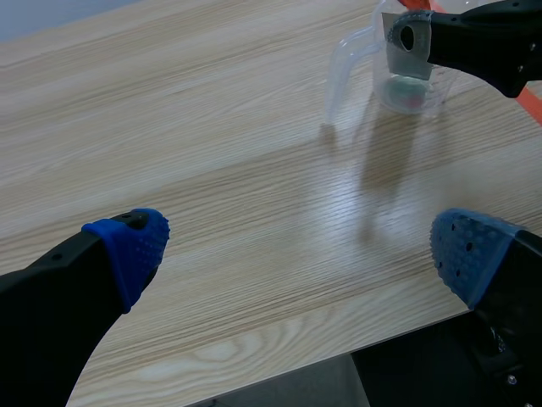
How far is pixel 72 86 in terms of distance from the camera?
45.2 cm

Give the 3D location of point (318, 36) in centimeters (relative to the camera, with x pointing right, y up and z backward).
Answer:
(5.9, 22.6, -43.1)

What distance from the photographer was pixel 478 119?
32.9 cm

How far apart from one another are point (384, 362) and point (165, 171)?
1.221 ft

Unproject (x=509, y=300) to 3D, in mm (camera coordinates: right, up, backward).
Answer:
(57, -22, -80)

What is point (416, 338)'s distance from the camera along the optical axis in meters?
0.449

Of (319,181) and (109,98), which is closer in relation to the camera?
(319,181)

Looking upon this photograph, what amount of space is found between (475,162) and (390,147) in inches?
3.02

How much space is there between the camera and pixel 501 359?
0.415 meters

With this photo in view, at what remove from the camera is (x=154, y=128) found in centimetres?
38.9

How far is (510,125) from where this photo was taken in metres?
0.320

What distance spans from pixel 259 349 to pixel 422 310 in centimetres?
12.7

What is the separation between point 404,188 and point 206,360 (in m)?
0.223

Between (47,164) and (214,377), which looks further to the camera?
(47,164)

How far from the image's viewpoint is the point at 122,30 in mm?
506

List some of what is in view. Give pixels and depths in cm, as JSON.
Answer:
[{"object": "wooden tabletop", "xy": [255, 170], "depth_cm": 33.8}]

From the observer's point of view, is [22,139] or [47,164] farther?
[22,139]

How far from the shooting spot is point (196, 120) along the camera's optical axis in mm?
385
